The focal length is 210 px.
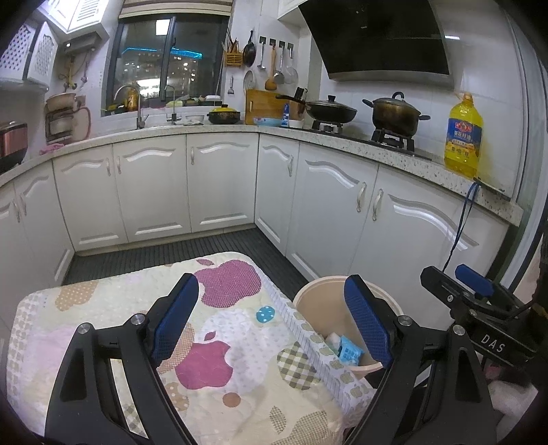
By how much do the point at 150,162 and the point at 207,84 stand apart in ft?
3.33

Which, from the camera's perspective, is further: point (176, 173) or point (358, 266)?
point (176, 173)

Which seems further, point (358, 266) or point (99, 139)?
point (99, 139)

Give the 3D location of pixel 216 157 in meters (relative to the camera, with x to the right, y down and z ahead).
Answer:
(-0.340, -0.412, 1.240)

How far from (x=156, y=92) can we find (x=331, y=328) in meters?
2.02

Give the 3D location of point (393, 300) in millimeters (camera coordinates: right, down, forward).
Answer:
(299, 187, 429)

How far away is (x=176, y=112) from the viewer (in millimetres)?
1367

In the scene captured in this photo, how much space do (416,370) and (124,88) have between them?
2027mm

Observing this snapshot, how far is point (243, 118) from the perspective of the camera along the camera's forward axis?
5.044ft

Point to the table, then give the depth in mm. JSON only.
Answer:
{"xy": [113, 308], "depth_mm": 268}

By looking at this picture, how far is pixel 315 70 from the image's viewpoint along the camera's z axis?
134.4 centimetres

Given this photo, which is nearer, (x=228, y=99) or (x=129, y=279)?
(x=129, y=279)

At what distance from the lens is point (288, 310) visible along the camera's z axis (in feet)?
1.07

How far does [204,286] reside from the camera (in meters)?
0.36

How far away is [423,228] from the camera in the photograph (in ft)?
1.58

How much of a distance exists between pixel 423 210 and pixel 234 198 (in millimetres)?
1178

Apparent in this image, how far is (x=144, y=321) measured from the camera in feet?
0.21

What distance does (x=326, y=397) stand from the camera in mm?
191
